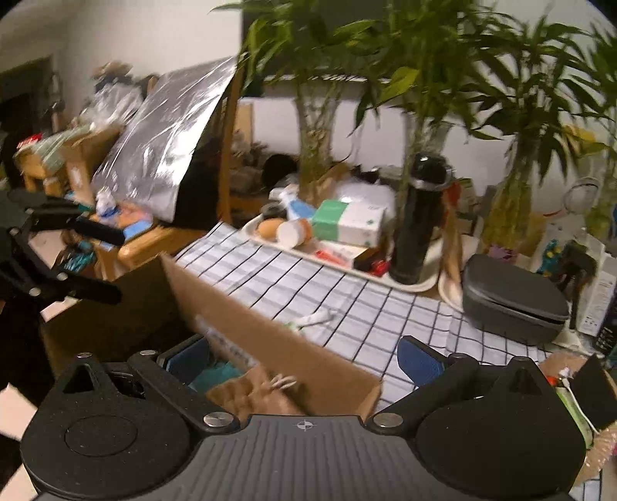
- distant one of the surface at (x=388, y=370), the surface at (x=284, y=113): the surface at (x=284, y=113)
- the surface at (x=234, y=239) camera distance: 63.3cm
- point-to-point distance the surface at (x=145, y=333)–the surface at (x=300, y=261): 34.4cm
